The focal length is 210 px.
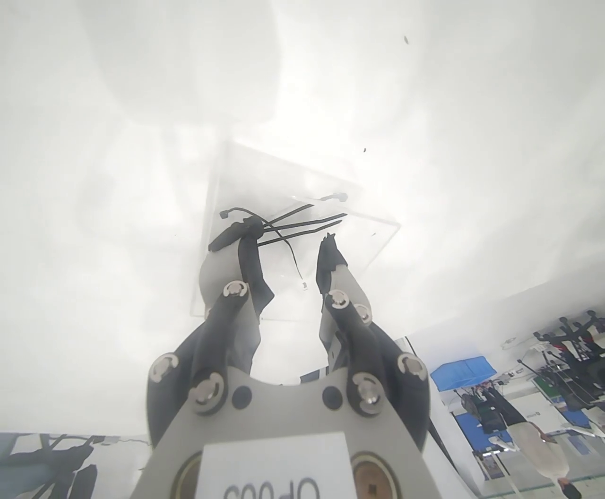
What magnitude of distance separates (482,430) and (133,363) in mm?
6708

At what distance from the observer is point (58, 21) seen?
0.076 metres

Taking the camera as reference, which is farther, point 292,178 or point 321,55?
point 292,178

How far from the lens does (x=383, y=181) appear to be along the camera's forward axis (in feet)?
0.459

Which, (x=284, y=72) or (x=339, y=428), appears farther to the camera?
(x=284, y=72)

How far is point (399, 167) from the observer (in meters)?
0.135

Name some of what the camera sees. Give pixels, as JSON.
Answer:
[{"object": "zip ties", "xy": [323, 220]}, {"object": "clear box", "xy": [215, 199]}]

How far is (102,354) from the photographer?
0.211 meters

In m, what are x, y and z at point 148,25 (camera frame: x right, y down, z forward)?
(-0.054, -0.084, 0.080)

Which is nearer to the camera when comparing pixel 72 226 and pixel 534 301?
pixel 72 226

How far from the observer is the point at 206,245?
0.148m

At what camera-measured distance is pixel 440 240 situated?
0.615ft

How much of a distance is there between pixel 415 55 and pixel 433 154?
5.6 cm

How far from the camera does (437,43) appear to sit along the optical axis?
98 millimetres

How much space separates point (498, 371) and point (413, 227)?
558.3 centimetres

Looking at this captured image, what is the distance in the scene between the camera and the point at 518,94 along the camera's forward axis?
0.118m

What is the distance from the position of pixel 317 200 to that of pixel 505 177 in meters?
0.142

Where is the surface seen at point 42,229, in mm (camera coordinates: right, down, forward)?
(-144, -11, 122)
